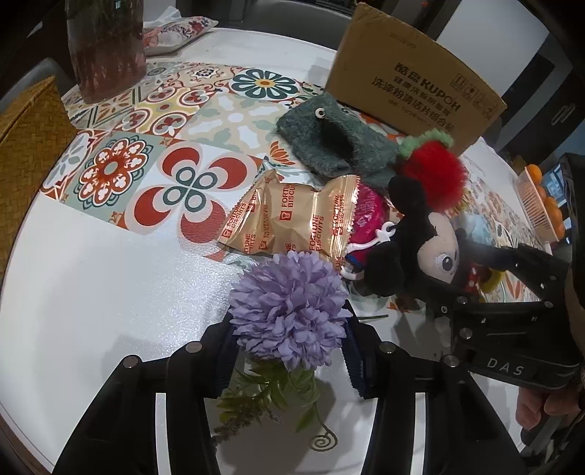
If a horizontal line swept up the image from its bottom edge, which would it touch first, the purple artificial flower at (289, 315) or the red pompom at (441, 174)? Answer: the purple artificial flower
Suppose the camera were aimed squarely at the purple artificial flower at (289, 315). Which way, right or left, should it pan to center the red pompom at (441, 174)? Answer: right
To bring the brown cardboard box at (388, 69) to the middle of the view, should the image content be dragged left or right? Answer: left
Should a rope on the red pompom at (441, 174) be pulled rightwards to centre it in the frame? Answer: no
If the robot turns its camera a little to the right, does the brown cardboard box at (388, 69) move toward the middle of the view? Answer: yes
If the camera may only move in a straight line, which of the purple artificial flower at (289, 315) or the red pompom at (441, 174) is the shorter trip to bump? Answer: the purple artificial flower
